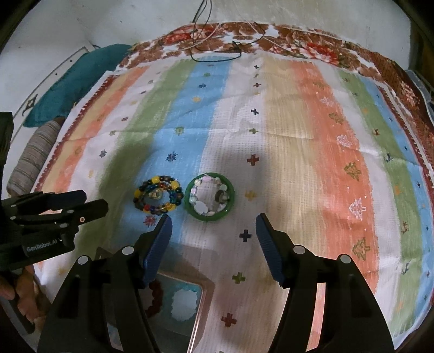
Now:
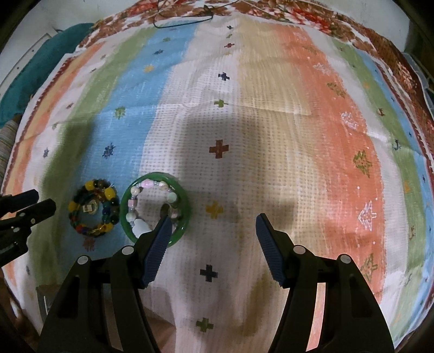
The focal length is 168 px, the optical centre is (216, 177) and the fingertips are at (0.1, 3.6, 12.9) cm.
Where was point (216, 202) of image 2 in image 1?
[251, 191]
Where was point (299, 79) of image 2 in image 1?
[307, 113]
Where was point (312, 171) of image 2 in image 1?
[312, 175]
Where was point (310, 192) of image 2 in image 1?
[311, 188]
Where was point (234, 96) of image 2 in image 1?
[262, 126]
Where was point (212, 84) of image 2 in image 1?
[247, 117]
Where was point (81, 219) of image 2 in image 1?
[146, 202]
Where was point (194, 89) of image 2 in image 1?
[235, 120]
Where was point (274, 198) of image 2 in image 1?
[287, 190]
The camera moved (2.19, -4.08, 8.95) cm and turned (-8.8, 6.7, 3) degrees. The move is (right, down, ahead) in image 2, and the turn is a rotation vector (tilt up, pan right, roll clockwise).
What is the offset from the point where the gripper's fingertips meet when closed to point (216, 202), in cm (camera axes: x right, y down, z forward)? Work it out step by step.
Same point in image 1: (251, 191)
Lens distortion: small
Corrected for the turn = (251, 191) rotated by (8.8, -6.7, -3) degrees = (231, 164)
Disparity in y = 164 - 202 = -38 px
Pixels from centre = 164 - 177 = -13 px
Depth = (focal length × move down - pixels from centre × move ahead) / disparity = (168 × (-4.08) - (-13) × 8.95) / (-38) = (-685.44 - (-116.35)) / (-38) = -569.09 / (-38) = 15.0 cm
Right of the camera = (x - centre x) × depth / focal length = (216 - 216) × 15.0 / 168 = 0.0 cm
Down from the camera = (y - centre y) × depth / focal length = (202 - 177) × 15.0 / 168 = 2.2 cm
Offset = (right, down, depth) - fingertips = (0.0, 2.2, 15.0) - (0.1, 3.6, 12.9) = (-0.1, -1.4, 2.1) cm
Between the fingers? no
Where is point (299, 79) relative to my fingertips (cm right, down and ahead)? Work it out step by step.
Same point in image 1: (307, 113)
Lens distortion: too large to triangulate
Estimated depth ≈ 20.1 cm
Right of the camera ≈ 12.6 cm
Down from the camera ≈ -14.9 cm
Offset = (right, down, depth) - fingertips = (12.6, -14.9, 20.1) - (0.1, 3.6, 12.9) = (12.5, -18.5, 7.2) cm
Between the fingers? no
